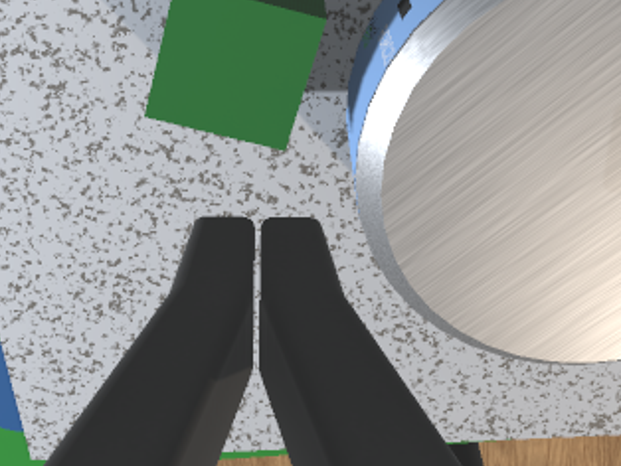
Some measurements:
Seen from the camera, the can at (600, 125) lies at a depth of 15.7 cm.
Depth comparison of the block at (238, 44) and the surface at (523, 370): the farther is the surface at (523, 370).
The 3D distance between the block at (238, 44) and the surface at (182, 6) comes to 1.1 cm.
